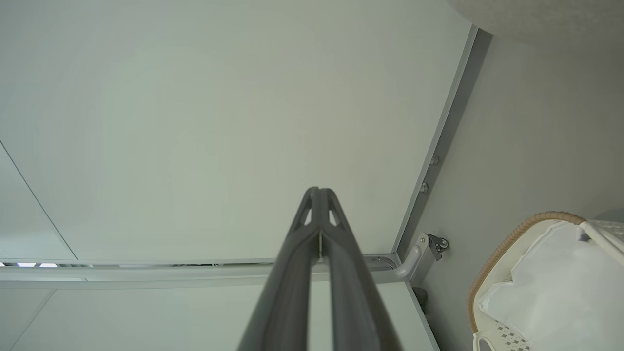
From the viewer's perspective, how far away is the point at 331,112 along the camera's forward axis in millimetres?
612

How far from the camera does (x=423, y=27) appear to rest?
0.521 m

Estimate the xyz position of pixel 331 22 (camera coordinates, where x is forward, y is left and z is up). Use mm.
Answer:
(506, -42, 327)

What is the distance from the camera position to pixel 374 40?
0.530 metres

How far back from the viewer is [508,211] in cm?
51.7

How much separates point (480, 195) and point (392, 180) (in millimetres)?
232

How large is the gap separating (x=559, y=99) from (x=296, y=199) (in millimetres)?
638

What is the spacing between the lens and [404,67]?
0.565 metres

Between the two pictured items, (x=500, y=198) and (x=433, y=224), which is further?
(x=433, y=224)

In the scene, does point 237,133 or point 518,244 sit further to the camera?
point 237,133

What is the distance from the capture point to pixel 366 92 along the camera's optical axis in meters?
0.591

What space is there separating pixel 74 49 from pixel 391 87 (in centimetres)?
71.0

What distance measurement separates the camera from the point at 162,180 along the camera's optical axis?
2.175 ft

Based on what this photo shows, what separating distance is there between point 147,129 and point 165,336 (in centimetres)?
53.9

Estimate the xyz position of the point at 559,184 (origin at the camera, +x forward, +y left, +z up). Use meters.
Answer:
(0.413, -0.448, -0.018)

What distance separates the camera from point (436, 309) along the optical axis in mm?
768

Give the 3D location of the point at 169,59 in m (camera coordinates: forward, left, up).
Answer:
(0.513, 0.311, 0.252)

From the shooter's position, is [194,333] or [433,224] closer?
[194,333]

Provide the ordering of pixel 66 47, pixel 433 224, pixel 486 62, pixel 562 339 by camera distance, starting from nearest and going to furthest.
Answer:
pixel 562 339
pixel 66 47
pixel 486 62
pixel 433 224

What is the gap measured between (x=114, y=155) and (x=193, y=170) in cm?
19.8

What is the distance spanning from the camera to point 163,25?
0.479 meters

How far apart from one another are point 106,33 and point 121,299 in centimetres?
70.0

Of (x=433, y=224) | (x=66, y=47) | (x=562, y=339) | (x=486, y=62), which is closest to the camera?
(x=562, y=339)
